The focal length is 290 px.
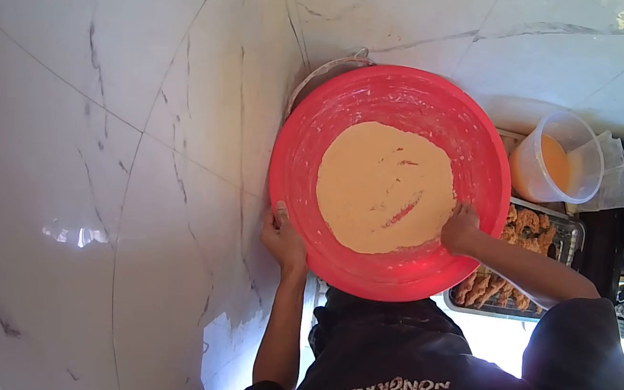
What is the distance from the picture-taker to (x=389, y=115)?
638mm

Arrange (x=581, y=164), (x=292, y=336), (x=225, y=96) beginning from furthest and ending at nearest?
(x=581, y=164) > (x=292, y=336) > (x=225, y=96)

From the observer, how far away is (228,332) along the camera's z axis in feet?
1.43

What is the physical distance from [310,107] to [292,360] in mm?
451

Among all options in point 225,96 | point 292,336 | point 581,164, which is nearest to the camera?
point 225,96

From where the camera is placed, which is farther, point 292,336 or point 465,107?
point 465,107

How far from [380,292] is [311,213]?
0.22 m

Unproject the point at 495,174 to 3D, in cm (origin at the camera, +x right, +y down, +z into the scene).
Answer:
(34.9, -3.7, 48.0)

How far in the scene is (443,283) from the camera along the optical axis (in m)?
0.46

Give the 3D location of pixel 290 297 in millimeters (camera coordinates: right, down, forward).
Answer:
(-38, 161, 445)

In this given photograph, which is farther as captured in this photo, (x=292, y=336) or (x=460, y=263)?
(x=460, y=263)

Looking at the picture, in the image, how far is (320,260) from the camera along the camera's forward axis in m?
0.51

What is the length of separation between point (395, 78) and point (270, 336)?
1.720 ft

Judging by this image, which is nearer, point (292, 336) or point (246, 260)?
point (292, 336)

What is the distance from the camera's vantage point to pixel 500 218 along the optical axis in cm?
45.2

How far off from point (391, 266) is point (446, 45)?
0.45 metres

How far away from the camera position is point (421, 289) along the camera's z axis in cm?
46.8

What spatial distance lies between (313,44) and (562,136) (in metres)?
0.62

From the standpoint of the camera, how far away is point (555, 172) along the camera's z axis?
562 millimetres

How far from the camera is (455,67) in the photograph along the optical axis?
18.27 inches

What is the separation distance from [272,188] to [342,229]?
0.20m

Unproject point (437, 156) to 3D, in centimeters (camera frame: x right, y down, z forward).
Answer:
(29.1, -9.0, 63.4)

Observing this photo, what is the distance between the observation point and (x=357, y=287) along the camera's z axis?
485 mm
